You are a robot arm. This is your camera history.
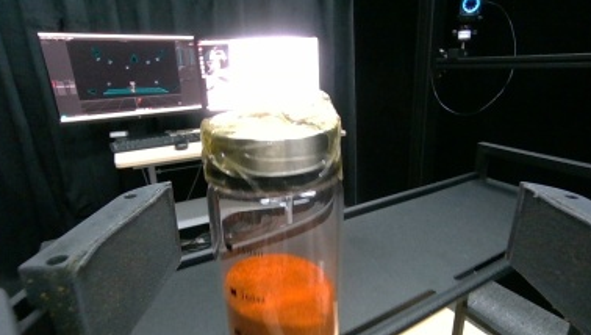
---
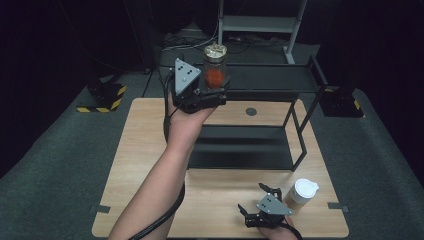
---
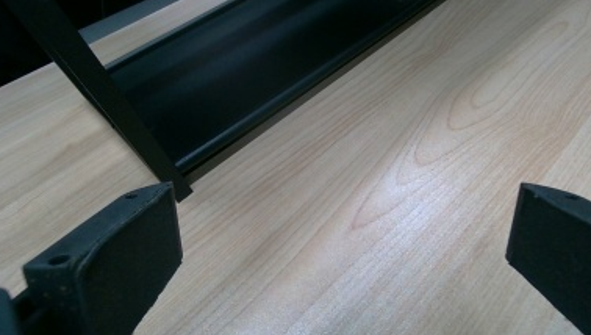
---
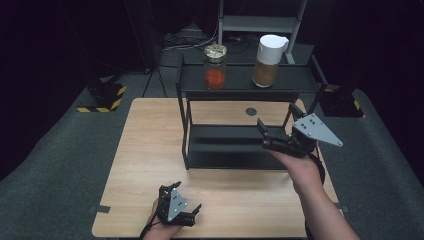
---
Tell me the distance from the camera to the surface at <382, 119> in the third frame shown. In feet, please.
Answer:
Its depth is about 0.6 feet.
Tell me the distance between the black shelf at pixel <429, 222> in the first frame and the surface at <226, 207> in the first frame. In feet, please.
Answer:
Approximately 0.6 feet.
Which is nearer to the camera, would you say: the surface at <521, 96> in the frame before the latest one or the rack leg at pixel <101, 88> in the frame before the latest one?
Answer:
The rack leg at pixel <101, 88> in the frame before the latest one is in front.
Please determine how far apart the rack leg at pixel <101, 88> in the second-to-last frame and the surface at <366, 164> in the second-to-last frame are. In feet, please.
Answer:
roughly 0.4 feet
